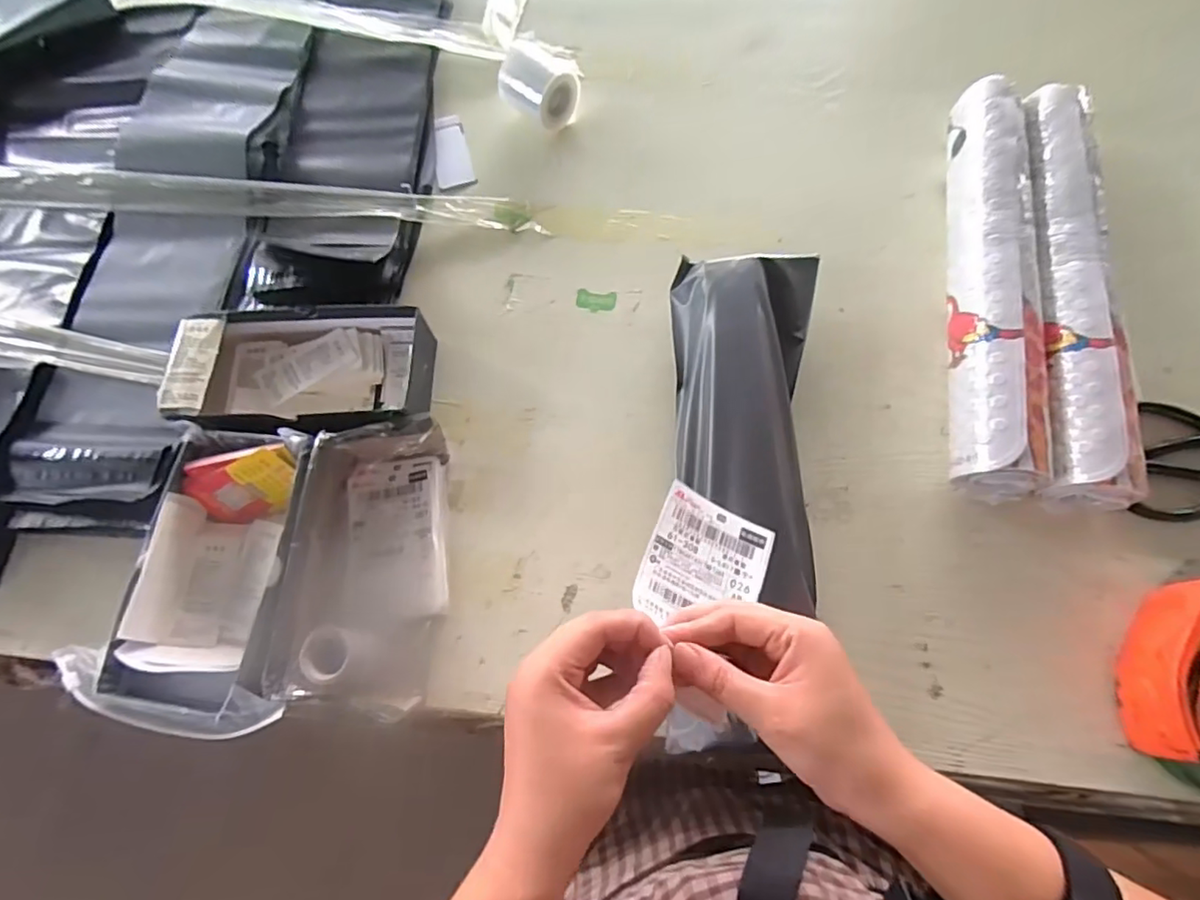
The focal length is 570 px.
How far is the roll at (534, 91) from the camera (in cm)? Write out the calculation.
Opposite edges: (500, 65), (578, 105)
True span ≈ 9.7 cm
Apparent span = √((578 − 500)² + (105 − 65)²) = 88 px
Distance = focal length × true span / apparent span = 570 × 9.7 / 88 = 62.8 cm
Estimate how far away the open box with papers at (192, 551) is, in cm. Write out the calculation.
Opposite edges: (247, 432), (161, 704)
True span ≈ 23.2 cm
Apparent span = √((247 − 161)² + (704 − 432)²) = 285 px
Distance = focal length × true span / apparent span = 570 × 23.2 / 285 = 46.4 cm
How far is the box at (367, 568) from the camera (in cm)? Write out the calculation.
Opposite edges: (417, 415), (363, 712)
True span ≈ 25.1 cm
Apparent span = √((417 − 363)² + (712 − 415)²) = 302 px
Distance = focal length × true span / apparent span = 570 × 25.1 / 302 = 47.4 cm
